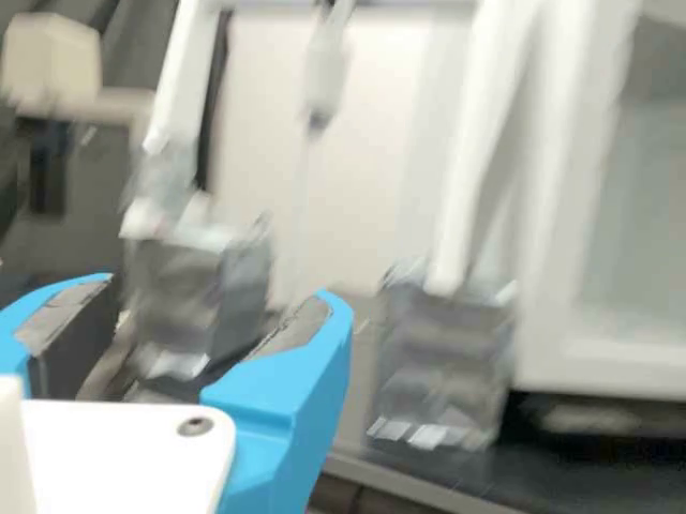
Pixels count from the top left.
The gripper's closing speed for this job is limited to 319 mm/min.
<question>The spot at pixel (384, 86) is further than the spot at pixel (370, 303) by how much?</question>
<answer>401 millimetres</answer>
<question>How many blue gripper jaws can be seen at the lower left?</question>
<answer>Two</answer>
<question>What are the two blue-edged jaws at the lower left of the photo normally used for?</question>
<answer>Gripping objects</answer>
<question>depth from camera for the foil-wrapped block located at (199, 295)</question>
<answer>405 millimetres</answer>
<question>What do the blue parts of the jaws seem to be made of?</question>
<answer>Plastic</answer>
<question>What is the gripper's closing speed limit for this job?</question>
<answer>The closing speed limit is 319 mm/min.</answer>
